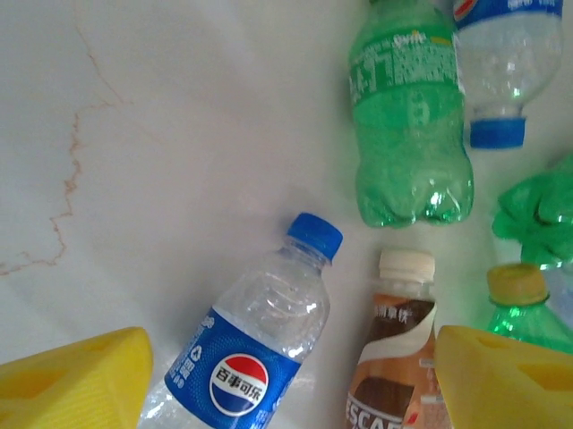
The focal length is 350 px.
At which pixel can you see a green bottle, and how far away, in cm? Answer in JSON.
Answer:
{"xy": [412, 134], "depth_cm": 17.6}

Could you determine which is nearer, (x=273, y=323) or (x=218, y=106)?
(x=273, y=323)

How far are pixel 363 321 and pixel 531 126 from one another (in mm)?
188

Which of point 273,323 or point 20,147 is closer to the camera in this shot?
point 273,323

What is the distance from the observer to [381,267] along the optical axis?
0.22 m

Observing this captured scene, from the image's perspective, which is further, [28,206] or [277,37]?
[277,37]

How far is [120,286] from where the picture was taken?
7.88 inches

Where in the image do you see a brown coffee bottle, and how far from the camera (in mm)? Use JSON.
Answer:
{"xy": [394, 357], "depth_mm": 193}

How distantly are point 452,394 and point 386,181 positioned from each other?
11.3cm

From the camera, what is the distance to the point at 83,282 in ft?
0.64

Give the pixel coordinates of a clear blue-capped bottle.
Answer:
(501,63)

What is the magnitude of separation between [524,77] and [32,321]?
1.021 ft

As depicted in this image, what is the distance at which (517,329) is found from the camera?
21.2 centimetres

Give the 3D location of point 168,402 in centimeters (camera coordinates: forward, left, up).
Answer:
(20.5, 6.9, -11.1)

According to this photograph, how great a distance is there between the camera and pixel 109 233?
19.9 cm

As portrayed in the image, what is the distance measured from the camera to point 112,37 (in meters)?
0.20

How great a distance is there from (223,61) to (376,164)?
4.35 inches

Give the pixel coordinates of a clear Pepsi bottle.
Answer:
(260,349)

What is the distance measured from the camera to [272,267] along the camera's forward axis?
0.18 metres

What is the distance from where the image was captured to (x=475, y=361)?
0.244ft

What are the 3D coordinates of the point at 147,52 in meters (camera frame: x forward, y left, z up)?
(0.202, 0.081, 0.093)
